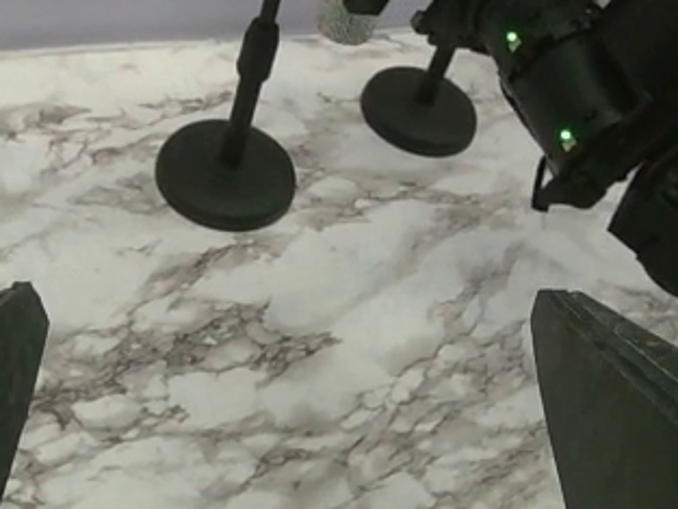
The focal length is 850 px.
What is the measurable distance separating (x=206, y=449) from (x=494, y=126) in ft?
1.422

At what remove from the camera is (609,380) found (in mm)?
113

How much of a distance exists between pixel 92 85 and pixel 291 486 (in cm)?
37.4

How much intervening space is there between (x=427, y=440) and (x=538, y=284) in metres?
0.184

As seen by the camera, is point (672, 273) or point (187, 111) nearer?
point (672, 273)

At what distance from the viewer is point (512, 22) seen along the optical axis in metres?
0.392

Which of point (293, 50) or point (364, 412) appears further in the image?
point (293, 50)

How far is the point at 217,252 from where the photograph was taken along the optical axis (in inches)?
24.40

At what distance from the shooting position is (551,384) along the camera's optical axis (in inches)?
5.52

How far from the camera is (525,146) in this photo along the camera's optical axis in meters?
0.796

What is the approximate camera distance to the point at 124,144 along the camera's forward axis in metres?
0.664

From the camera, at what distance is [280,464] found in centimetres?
52.7

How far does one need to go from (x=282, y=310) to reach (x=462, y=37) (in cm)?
24.8

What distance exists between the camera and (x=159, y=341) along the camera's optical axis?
56.0 centimetres

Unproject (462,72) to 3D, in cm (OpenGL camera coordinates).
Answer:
(12.4, 18.3, -84.6)

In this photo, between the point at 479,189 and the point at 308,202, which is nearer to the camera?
the point at 308,202

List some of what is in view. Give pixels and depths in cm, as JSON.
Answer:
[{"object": "marbled tabletop", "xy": [343, 390], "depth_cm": 57.4}]

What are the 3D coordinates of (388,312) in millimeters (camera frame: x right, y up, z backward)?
(36, -42, -626)
